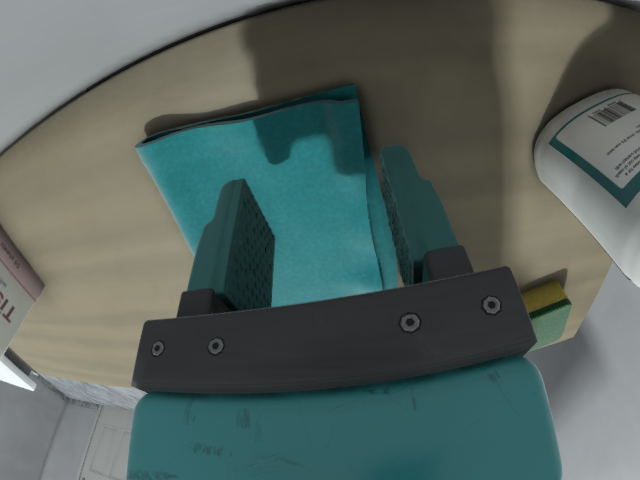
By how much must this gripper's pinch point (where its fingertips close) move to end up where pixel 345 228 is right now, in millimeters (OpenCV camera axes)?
(15, 11, 66)

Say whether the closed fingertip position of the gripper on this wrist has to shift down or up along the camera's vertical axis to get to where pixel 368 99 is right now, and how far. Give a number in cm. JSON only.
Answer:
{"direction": "up", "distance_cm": 5.7}

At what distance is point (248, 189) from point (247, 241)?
22mm

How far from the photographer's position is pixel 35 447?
204.6cm

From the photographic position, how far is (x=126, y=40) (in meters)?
0.078

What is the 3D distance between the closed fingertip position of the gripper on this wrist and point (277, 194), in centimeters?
5.9

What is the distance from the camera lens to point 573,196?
0.430 ft

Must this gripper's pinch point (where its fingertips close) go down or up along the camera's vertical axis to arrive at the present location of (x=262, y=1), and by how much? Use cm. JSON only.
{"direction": "up", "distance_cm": 8.2}

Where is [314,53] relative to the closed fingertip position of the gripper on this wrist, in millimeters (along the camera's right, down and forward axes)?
(-3, -77, 12)

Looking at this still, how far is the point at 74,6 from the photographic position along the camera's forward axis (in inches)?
1.17

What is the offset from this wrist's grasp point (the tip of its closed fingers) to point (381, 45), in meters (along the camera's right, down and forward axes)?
(0.031, -0.081, 0.008)

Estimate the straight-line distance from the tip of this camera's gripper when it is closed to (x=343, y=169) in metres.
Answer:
0.045

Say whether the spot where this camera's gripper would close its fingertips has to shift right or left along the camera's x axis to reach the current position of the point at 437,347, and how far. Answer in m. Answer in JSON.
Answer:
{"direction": "right", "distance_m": 0.022}

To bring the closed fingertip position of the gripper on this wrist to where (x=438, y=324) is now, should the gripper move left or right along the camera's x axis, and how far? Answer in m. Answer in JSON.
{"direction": "right", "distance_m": 0.023}

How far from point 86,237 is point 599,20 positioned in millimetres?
406

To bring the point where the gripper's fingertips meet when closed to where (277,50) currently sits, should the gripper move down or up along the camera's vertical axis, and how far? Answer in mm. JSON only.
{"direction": "up", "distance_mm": 78}

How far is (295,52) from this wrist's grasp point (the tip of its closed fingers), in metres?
0.079

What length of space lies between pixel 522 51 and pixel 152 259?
292 millimetres

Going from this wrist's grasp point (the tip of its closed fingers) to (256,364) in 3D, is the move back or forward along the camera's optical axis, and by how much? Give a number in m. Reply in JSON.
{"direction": "back", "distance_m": 0.067}

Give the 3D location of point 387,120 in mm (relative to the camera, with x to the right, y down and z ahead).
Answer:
(37, -65, 164)
